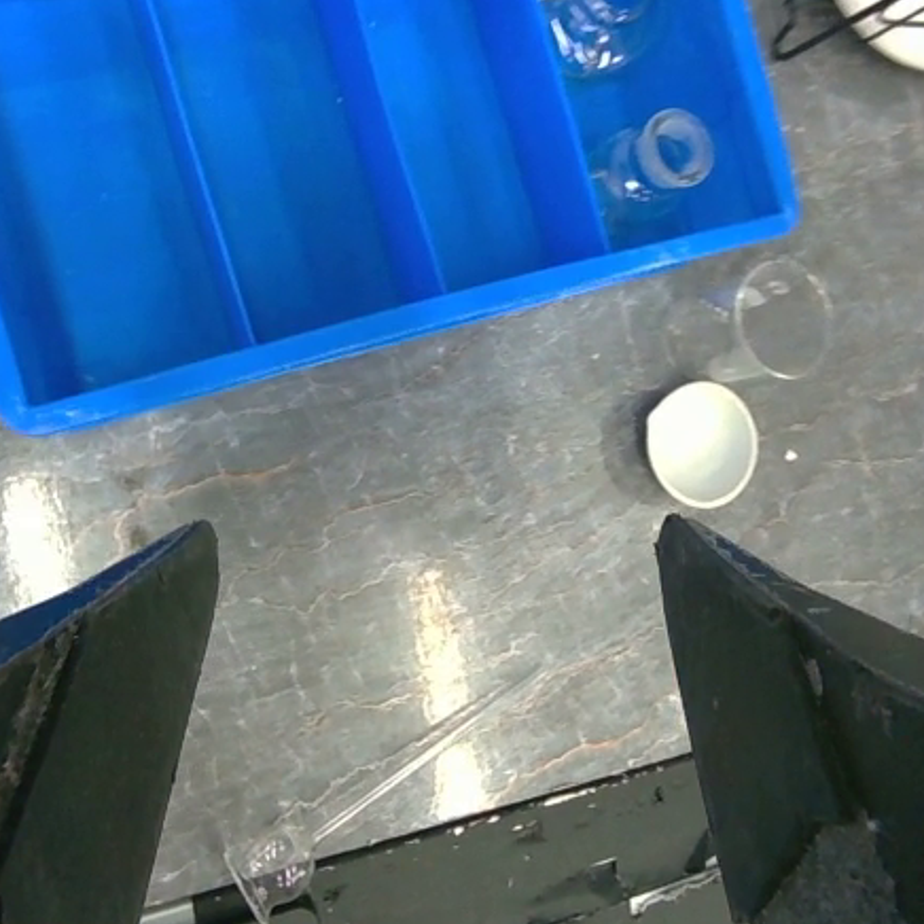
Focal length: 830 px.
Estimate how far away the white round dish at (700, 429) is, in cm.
43.2
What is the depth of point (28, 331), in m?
0.340
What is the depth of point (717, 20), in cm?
38.1
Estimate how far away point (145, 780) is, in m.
0.112
